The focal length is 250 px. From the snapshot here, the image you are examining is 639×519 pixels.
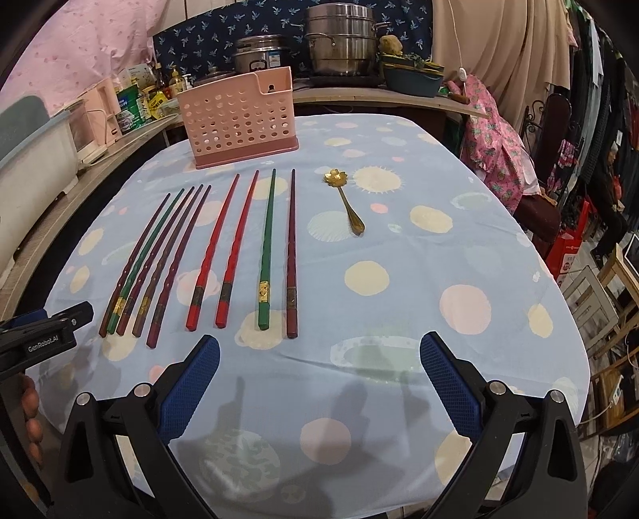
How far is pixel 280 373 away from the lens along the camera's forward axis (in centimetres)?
14.8

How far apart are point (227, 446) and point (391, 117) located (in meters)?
0.675

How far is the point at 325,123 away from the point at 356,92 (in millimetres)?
331

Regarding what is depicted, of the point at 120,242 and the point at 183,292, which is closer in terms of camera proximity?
the point at 183,292

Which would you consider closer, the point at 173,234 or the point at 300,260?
the point at 300,260

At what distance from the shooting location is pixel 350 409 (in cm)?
13.0

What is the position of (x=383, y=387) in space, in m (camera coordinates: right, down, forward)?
(0.039, 0.074, 0.138)

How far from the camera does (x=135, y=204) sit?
319 mm

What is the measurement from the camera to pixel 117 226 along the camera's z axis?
11.23 inches

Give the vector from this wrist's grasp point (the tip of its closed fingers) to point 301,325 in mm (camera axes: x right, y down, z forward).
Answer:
(-15, 4, 42)

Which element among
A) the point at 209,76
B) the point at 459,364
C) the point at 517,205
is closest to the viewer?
the point at 459,364

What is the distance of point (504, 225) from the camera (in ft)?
0.748

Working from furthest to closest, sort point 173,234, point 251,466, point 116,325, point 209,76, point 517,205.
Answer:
point 517,205 > point 209,76 > point 173,234 > point 116,325 > point 251,466

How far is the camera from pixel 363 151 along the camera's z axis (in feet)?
1.154

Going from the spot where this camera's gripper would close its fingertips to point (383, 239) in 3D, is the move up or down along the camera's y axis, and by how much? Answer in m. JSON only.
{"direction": "up", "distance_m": 0.063}

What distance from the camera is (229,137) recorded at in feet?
1.110

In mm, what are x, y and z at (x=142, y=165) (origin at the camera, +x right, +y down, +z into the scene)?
(-444, -257, 457)

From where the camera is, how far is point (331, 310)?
17.8 cm

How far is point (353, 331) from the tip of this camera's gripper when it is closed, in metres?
0.042

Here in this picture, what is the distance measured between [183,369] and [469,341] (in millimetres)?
175

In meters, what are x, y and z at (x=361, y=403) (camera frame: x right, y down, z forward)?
(0.024, 0.081, 0.132)

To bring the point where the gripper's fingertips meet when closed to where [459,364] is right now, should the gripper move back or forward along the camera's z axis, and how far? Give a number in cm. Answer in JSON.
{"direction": "back", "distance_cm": 4.9}

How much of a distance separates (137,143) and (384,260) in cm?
62.5

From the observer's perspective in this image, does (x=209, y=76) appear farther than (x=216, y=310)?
Yes

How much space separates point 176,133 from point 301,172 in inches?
28.44

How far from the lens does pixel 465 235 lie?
22.0 cm

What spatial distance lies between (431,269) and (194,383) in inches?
7.40
